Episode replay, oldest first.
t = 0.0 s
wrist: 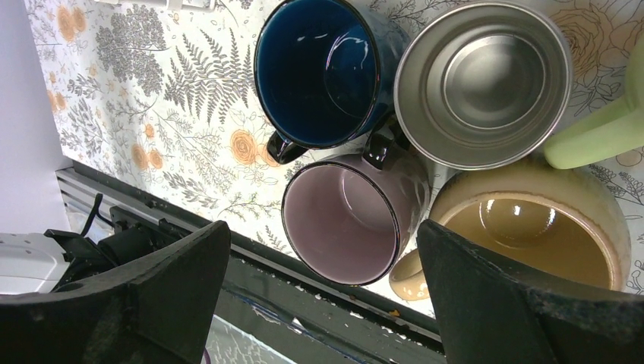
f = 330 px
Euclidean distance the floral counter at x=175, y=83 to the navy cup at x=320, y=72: 21.5 centimetres
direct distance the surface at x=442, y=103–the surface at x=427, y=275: 14.2 centimetres
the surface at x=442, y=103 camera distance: 23.2 centimetres
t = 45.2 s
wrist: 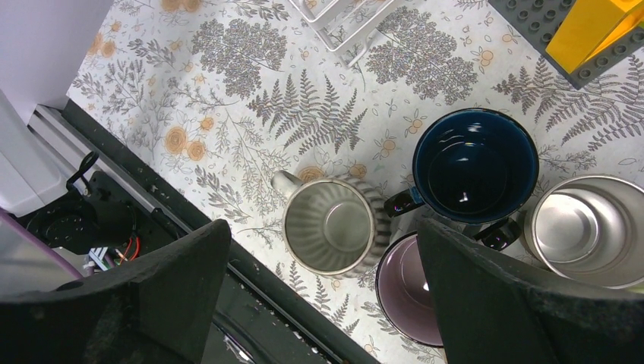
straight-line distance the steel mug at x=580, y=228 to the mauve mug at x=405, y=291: 16.6 centimetres
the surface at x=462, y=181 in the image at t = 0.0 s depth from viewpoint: 18.2 centimetres
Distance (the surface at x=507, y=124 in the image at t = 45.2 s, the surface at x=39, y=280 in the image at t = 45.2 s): 70.5 centimetres
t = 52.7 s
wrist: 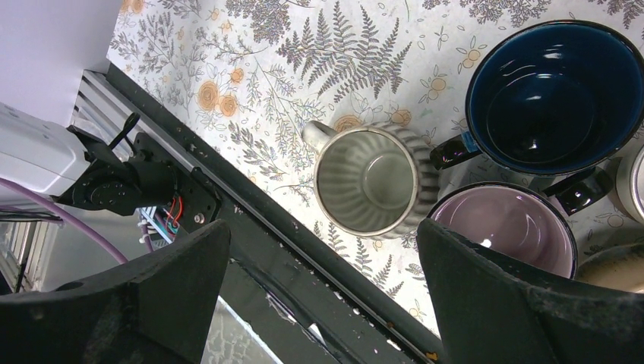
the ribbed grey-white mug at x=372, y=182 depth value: 32.6 centimetres
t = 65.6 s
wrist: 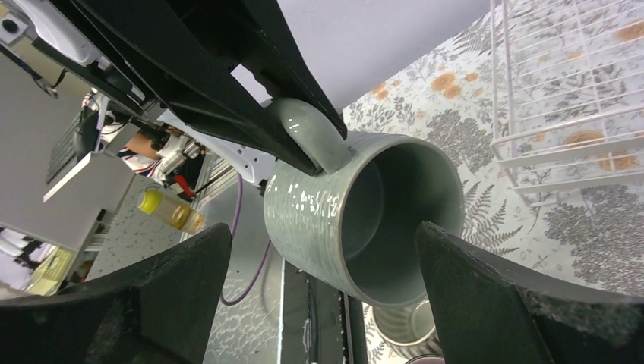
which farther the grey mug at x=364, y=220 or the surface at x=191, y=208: The surface at x=191, y=208
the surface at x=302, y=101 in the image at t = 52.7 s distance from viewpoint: 36.9 centimetres
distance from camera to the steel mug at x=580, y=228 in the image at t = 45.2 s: 29.1 centimetres
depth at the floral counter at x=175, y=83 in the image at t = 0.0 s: 38.9 centimetres
